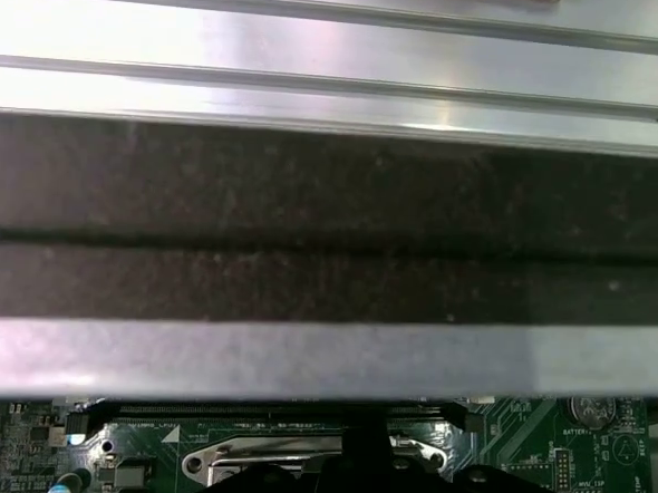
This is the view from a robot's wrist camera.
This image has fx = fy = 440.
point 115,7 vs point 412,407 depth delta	0.036 meters
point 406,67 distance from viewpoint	0.226 meters
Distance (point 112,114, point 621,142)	0.266 meters
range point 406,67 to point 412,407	0.165 meters
